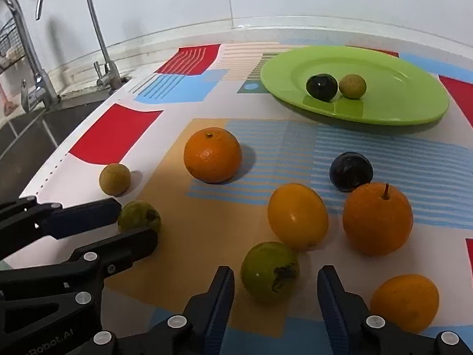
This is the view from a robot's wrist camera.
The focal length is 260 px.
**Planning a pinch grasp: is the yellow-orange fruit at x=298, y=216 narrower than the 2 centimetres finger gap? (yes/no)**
No.

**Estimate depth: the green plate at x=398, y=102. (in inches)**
That's 9.3 inches.

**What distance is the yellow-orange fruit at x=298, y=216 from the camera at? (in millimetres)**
I'd estimate 130 millimetres.

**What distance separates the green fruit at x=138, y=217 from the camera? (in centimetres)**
13.9 centimetres or so.

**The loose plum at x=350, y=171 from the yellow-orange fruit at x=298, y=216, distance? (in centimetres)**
They're about 5.1 centimetres apart.

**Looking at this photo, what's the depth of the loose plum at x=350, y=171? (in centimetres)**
The loose plum at x=350, y=171 sits about 15.6 centimetres away.

